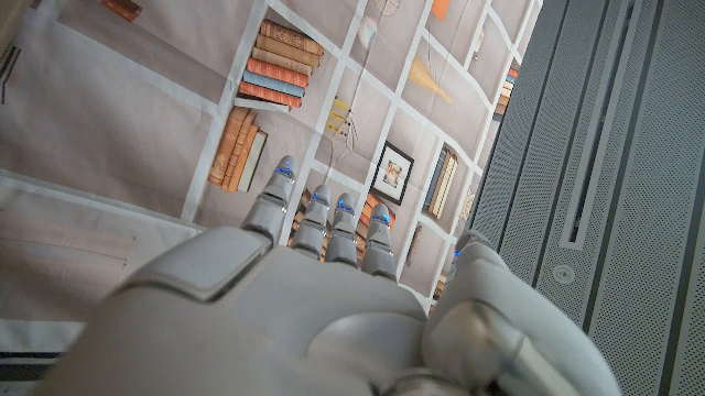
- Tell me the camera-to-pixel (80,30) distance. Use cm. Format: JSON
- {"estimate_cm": 31.5}
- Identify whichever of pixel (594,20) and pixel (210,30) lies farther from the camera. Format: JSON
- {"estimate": "pixel (594,20)"}
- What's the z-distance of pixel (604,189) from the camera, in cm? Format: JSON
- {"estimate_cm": 104.4}
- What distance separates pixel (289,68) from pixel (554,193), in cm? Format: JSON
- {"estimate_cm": 133.0}
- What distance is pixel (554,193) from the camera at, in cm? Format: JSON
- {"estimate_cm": 119.1}
